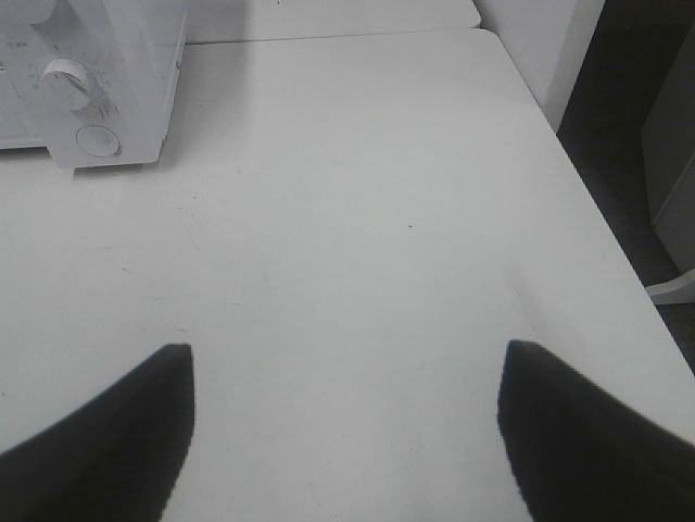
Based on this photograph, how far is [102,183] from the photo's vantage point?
51.9 centimetres

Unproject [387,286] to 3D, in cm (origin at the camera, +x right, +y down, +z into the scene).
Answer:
(3.2, 3.7, 43.2)

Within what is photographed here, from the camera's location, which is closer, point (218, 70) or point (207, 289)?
point (207, 289)

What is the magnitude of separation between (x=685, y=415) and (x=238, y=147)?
17.26 inches

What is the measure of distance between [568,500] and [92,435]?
0.076 meters

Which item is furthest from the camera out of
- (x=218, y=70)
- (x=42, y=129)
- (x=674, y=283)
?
(x=674, y=283)

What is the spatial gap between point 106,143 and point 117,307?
0.520 feet

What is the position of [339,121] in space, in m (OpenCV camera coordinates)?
(-0.008, -0.126, 0.579)

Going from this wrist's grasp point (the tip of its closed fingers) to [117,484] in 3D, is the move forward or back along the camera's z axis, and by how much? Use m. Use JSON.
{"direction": "back", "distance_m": 0.038}

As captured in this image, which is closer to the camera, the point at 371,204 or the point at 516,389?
the point at 516,389

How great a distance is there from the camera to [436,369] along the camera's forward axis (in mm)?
384

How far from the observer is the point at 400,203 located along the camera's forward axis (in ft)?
1.624

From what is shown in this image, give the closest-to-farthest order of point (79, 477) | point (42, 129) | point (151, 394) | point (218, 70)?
point (79, 477)
point (151, 394)
point (42, 129)
point (218, 70)

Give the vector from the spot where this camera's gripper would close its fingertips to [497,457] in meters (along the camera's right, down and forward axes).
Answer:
(0.095, 0.105, 0.223)

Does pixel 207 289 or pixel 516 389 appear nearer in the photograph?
pixel 516 389

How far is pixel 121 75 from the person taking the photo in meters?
0.443

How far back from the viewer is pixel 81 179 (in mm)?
523

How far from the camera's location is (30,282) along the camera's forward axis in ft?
1.451

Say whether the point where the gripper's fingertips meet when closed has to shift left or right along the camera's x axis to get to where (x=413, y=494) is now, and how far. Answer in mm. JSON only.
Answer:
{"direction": "right", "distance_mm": 40}

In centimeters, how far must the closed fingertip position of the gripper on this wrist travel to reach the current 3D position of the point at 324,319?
29.4

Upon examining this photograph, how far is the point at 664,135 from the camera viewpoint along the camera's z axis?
137.0 cm

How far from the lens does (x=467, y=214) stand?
48.4 centimetres

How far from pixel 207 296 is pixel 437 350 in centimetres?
18.2

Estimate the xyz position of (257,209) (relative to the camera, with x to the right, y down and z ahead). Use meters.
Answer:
(-0.081, -0.028, 0.492)

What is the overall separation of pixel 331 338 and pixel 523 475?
297mm

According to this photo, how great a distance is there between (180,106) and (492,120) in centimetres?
33.9

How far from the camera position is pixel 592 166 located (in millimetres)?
1503
